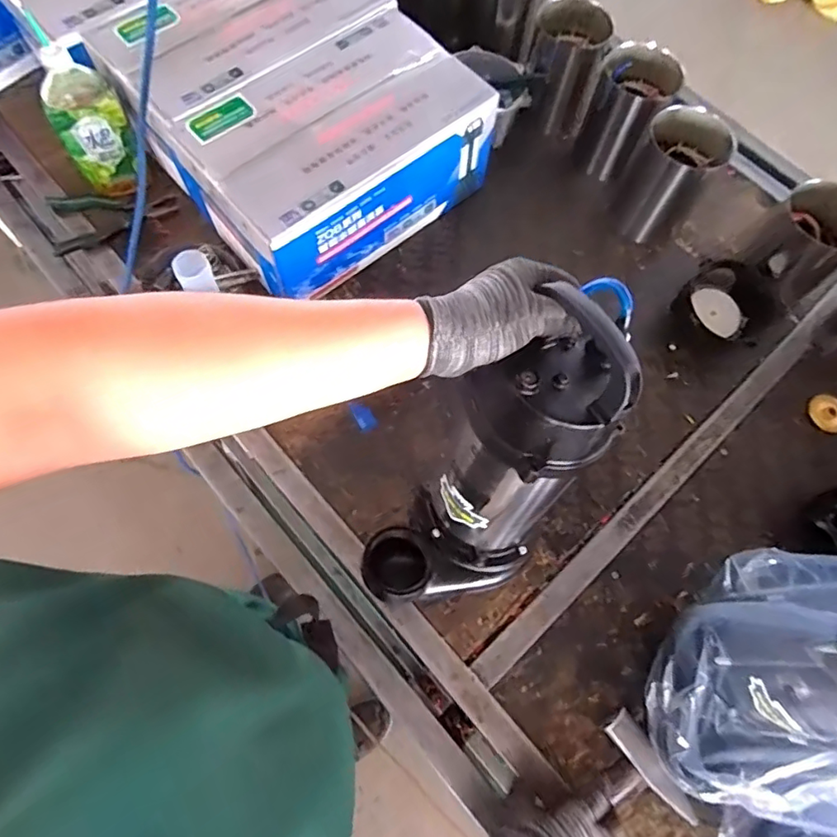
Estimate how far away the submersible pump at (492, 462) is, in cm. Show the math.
Endpoints: (626, 287), (393, 604)
Real span ≈ 35.7 cm
Span in the image = √((626 − 393)² + (604 − 287)²) = 393 px
Focal length ≈ 550 px
Distance from the camera = focal length × real span ÷ span in the image = 550 × 35.7 ÷ 393 = 50.0 cm
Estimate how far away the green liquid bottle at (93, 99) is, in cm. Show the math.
Endpoints: (156, 0), (144, 197)
Real span ≈ 28.8 cm
Span in the image = √((156 − 144)² + (197 − 0)²) = 197 px
Distance from the camera = focal length × real span ÷ span in the image = 550 × 28.8 ÷ 197 = 80.4 cm
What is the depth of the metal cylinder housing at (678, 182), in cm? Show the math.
Endpoints: (713, 113), (616, 231)
Real span ≈ 24.1 cm
Span in the image = √((713 − 616)² + (231 − 113)²) = 153 px
Distance from the camera = focal length × real span ÷ span in the image = 550 × 24.1 ÷ 153 = 86.6 cm
